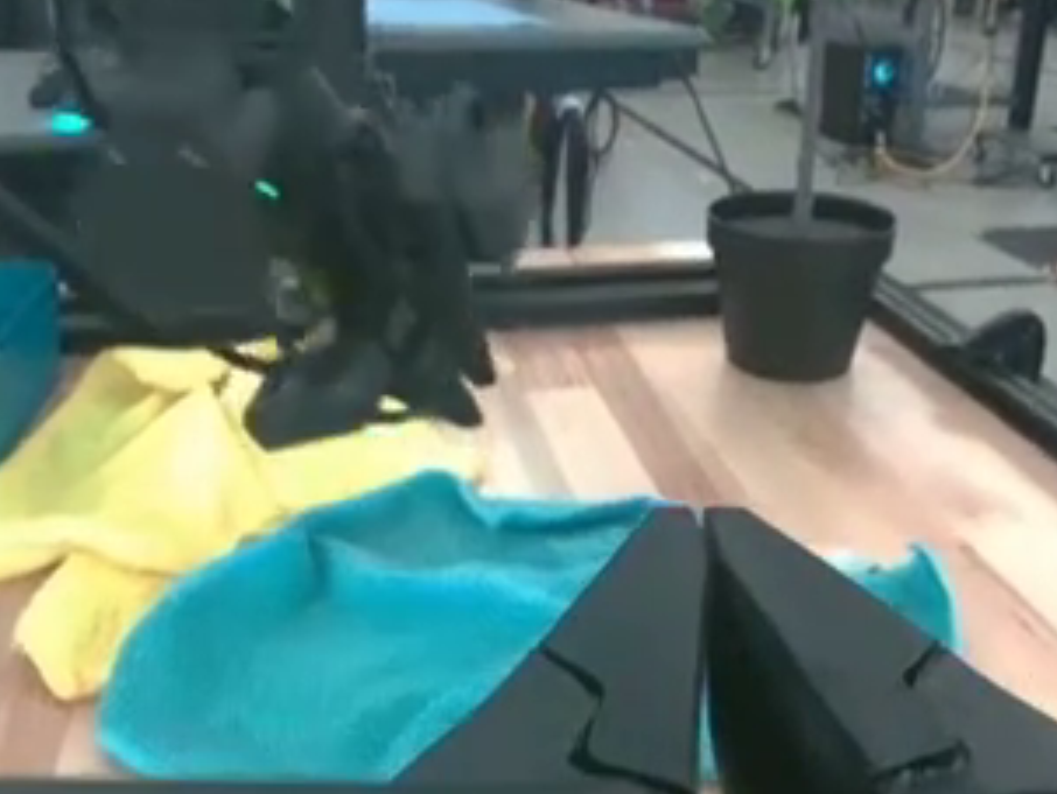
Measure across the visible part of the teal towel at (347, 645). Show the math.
Physical size ≈ 23.5 cm
Edge pixels: (124, 764), (622, 500)
Size in the image = √((622 - 124)² + (764 - 500)²) = 564 px
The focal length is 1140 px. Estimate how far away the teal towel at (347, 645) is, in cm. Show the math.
Distance = focal length · physical size / size in the image = 1140 · 23.5 / 564 = 47.5 cm
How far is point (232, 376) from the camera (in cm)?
67.4
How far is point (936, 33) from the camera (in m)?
4.694
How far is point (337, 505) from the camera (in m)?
0.520
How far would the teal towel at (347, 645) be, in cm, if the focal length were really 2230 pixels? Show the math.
Distance = focal length · physical size / size in the image = 2230 · 23.5 / 564 = 92.9 cm
